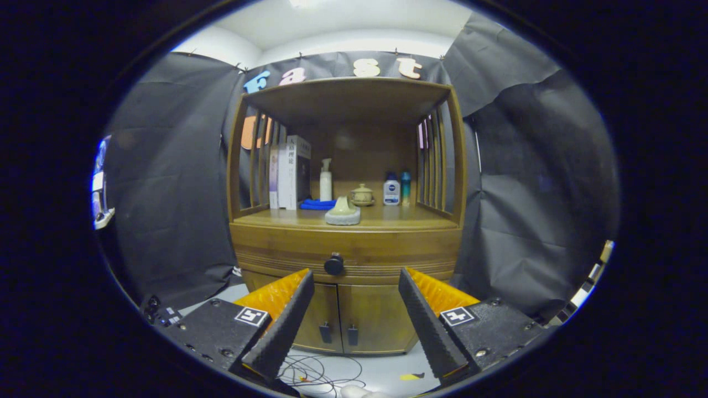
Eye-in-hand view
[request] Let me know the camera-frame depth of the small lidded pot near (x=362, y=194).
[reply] 61.6 cm
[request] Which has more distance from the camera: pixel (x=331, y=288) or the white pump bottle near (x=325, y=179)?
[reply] the white pump bottle near (x=325, y=179)
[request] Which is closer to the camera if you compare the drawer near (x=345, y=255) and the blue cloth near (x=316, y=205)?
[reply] the drawer
